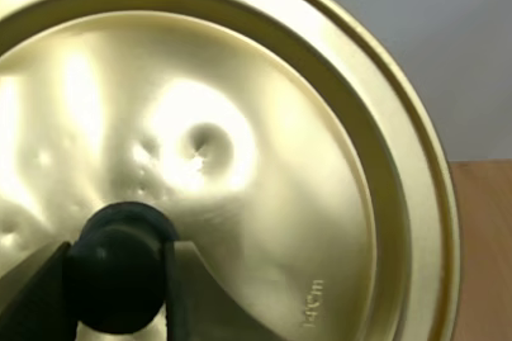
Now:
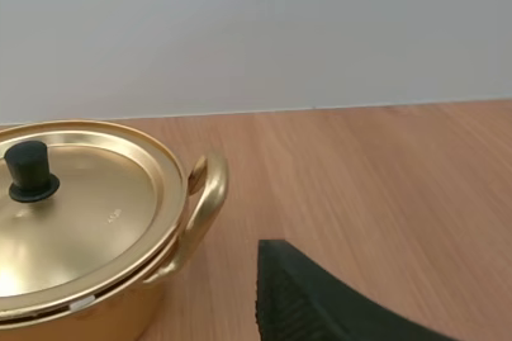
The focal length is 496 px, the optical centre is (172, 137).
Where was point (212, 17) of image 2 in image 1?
hidden
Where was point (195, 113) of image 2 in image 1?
hidden
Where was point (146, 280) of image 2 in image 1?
out of view
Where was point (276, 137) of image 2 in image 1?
hidden
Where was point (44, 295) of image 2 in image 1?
out of view
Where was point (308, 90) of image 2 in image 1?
hidden
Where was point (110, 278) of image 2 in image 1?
out of view
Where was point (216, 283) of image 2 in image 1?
out of view
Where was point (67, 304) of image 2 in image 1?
out of view
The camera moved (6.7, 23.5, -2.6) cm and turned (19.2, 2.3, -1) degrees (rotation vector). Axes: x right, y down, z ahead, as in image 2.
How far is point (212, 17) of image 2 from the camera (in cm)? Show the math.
Match in image 1: hidden, so can't triangulate
Estimated depth ≈ 45.4 cm
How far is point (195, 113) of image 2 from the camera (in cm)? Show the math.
Match in image 1: hidden, so can't triangulate
Estimated depth ≈ 50.5 cm
